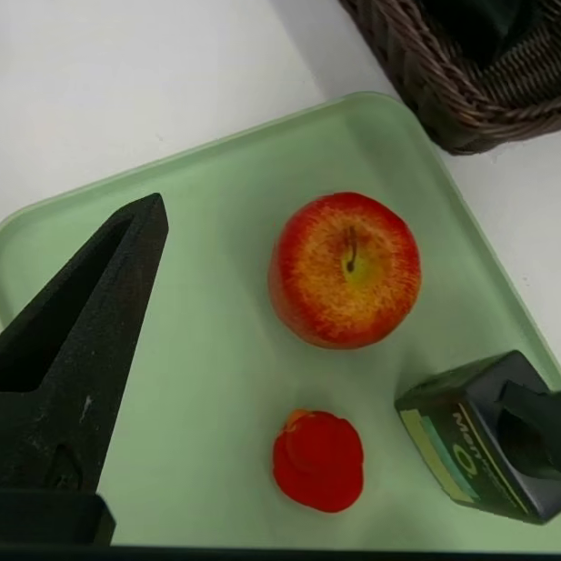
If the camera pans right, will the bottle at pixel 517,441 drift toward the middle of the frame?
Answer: yes
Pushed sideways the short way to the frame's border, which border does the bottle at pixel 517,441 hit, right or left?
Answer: right
